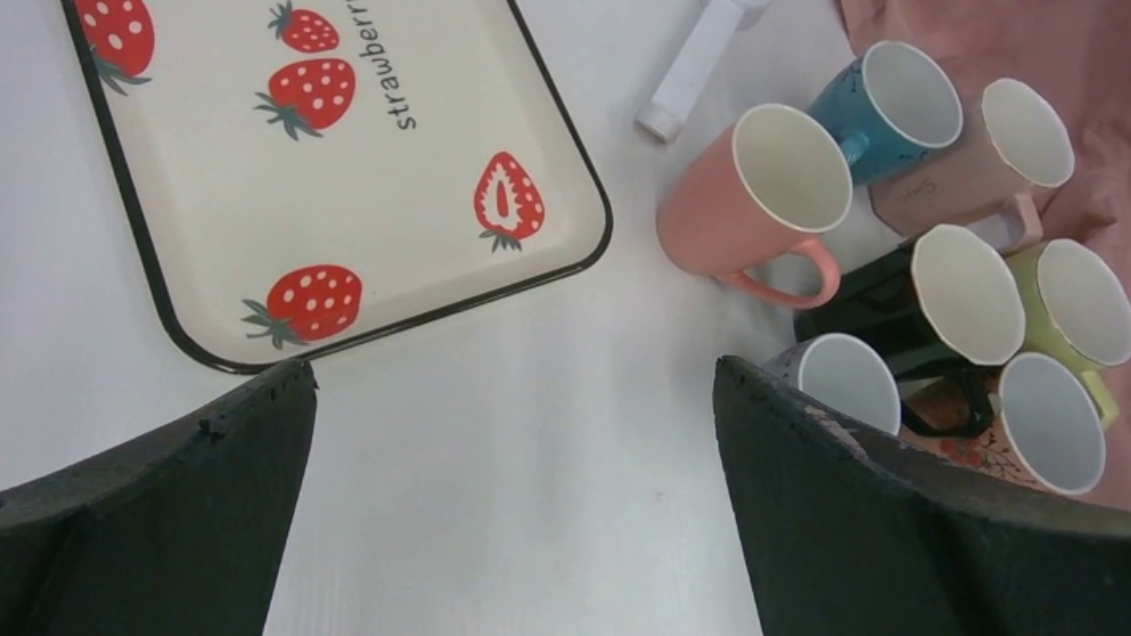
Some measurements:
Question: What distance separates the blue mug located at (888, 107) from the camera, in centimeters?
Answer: 45.7 cm.

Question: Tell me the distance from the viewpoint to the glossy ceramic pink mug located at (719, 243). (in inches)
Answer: 16.2 in.

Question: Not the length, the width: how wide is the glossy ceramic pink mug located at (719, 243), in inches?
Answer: 3.5 in.

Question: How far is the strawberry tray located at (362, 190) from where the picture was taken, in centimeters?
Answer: 40.1 cm.

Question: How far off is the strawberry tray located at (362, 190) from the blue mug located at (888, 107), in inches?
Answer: 13.7 in.

